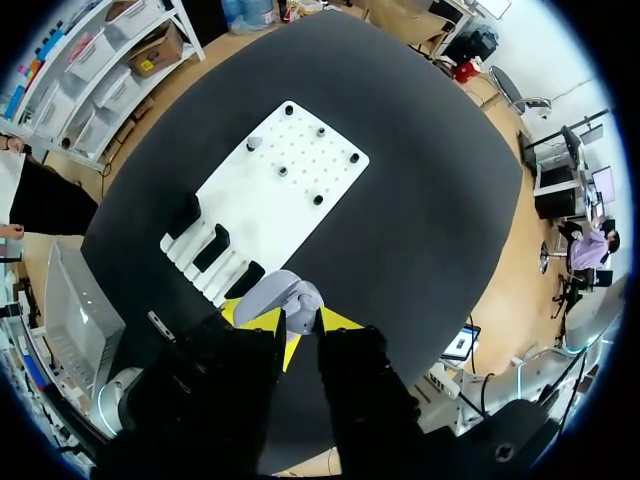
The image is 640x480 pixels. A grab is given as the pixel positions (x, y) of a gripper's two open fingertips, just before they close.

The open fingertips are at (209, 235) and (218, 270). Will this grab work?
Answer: Yes

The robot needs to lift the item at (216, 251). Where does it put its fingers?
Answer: [[205, 237], [228, 260]]

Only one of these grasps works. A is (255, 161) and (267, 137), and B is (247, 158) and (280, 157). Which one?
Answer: A

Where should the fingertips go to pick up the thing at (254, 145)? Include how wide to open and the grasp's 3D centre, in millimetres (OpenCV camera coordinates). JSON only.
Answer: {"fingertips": [[241, 149], [273, 147]], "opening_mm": 45, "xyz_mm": [-68, -115, 265]}

